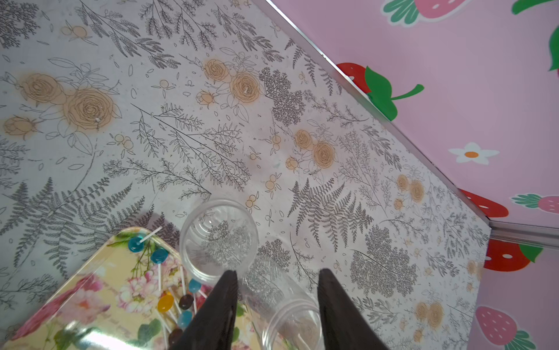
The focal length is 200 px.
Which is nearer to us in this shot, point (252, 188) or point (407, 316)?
Point (252, 188) sits closer.
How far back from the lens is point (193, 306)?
I'd estimate 226 millimeters.
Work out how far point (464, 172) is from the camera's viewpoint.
Point (464, 172) sits about 406 millimeters away.
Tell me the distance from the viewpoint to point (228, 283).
84 millimeters.
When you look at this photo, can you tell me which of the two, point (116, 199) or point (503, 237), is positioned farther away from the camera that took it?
Point (503, 237) is the more distant one.
